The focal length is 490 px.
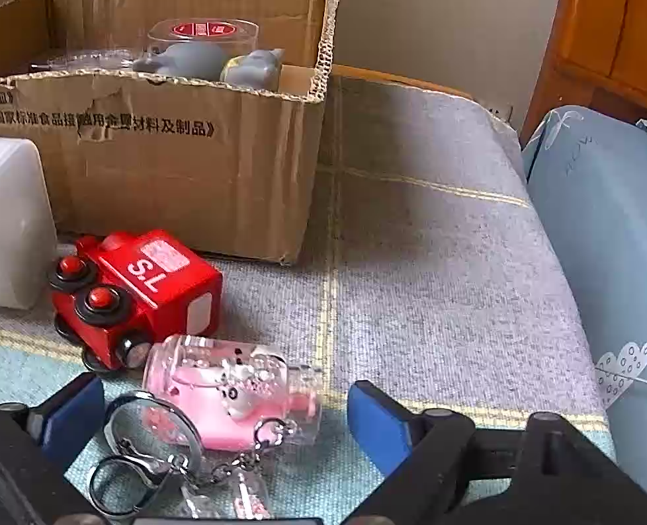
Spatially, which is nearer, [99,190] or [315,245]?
[99,190]

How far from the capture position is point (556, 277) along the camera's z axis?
0.841ft

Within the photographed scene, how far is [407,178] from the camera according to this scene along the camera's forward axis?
0.994 feet

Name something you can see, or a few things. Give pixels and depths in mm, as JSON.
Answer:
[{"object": "pink bottle keychain", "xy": [230, 389], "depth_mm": 124}, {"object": "red toy train", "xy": [137, 297], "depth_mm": 161}]

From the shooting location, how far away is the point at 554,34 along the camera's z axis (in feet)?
2.75

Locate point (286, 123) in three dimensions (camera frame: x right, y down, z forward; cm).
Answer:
(-1.2, -4.9, 17.0)

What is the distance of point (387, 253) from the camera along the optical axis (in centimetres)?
24.4

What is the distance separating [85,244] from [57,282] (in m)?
0.02

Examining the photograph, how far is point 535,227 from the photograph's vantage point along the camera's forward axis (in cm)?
29.0

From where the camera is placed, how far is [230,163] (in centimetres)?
18.0

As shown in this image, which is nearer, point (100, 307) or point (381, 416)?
point (381, 416)

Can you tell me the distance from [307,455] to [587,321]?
1.895ft

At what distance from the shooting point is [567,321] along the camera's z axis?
23.0cm

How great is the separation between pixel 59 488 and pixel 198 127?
13.9 centimetres

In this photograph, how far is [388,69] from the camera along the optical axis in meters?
1.05

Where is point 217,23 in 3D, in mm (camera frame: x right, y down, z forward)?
(-70, -174, 323)

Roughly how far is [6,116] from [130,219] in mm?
70

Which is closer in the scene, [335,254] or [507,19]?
[335,254]
